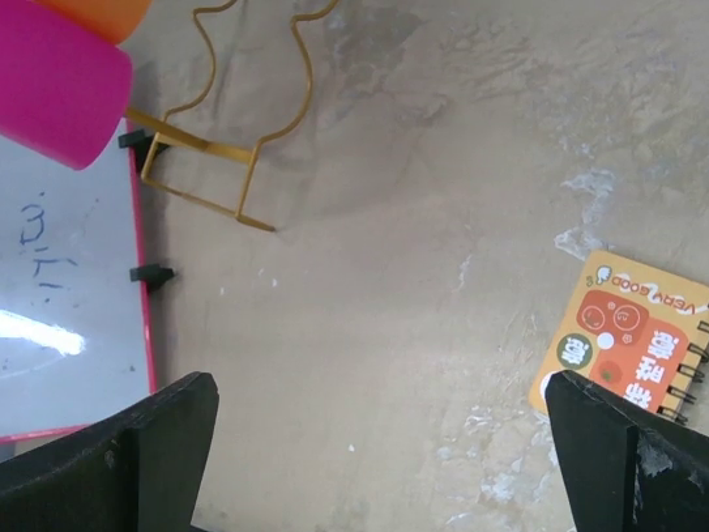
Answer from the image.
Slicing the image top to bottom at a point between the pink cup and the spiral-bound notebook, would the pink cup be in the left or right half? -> left
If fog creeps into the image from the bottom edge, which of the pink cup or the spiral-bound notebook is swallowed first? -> the spiral-bound notebook
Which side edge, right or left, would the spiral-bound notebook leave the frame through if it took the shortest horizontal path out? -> right
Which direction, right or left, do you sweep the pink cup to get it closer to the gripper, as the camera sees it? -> right
